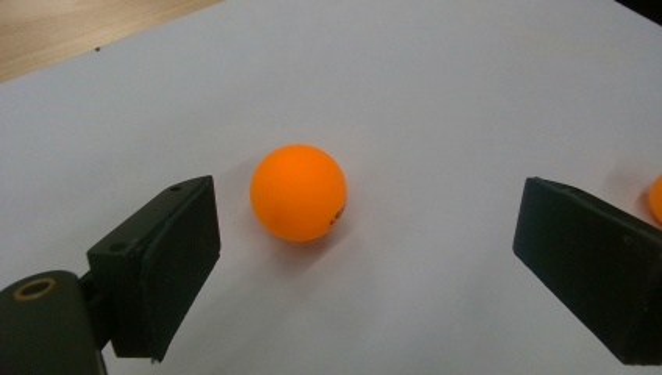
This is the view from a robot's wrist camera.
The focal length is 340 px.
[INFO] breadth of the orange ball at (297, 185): 3.8 centimeters.
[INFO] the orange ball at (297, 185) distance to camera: 12.9 centimeters.
